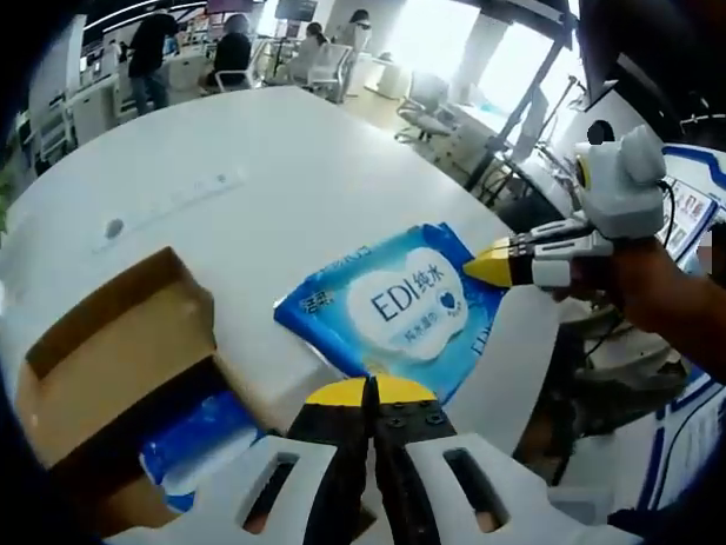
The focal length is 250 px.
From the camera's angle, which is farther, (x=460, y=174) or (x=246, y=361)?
(x=460, y=174)

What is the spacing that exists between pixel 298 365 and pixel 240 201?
0.256m

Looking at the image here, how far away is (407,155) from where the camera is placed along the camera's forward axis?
578 mm

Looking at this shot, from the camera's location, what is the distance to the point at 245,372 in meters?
0.209

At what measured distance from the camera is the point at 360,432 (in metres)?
0.066

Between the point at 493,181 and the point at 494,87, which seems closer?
the point at 493,181

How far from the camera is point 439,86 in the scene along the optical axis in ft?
6.911

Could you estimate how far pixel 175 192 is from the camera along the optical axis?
1.014 ft

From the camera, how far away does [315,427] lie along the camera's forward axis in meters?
0.067

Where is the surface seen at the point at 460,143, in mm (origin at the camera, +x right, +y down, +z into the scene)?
(979, -1305, 2124)

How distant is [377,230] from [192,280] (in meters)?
0.279

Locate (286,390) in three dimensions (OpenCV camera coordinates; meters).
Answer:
(-0.074, 0.113, 0.212)

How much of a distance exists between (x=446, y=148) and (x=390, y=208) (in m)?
2.427

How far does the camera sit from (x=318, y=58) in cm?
188.6

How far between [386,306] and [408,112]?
8.263ft

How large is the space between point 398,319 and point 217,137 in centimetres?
55.9

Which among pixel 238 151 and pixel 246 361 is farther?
pixel 238 151

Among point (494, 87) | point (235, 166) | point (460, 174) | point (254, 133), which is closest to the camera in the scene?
point (235, 166)

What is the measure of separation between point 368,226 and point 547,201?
515 mm

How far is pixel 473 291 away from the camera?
19.6 centimetres

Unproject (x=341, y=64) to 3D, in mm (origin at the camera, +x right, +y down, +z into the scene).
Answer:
(-276, -2427, 2140)

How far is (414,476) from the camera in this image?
43mm

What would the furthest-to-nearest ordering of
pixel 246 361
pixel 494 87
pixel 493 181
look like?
1. pixel 494 87
2. pixel 493 181
3. pixel 246 361
